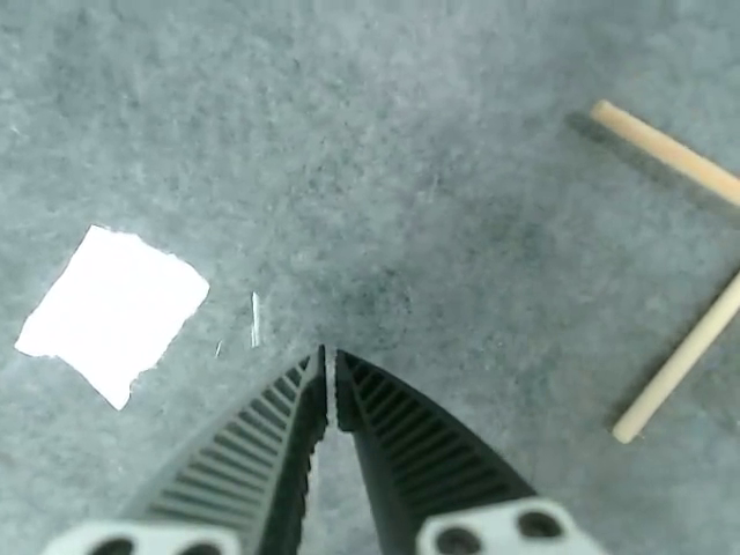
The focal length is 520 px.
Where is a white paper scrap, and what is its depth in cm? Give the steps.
Location: (111, 310)
Endpoints: (74, 368), (157, 249)
Span in pixels = √((157 - 74)² + (368 - 249)²) = 145 px
Real span ≈ 3.9 cm
Depth = focal length · real span / span in pixels = 520 · 3.9 / 145 = 14.0 cm
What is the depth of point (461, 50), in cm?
13.2
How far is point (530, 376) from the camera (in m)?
0.153
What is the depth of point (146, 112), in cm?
12.8
